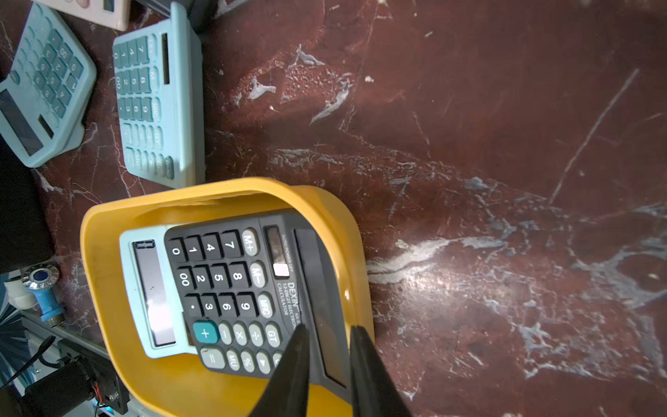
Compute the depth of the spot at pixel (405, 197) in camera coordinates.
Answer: 0.150 metres
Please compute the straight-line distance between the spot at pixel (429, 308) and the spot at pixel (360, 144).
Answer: 0.112 metres
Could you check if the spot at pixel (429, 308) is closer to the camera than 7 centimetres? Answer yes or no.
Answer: no
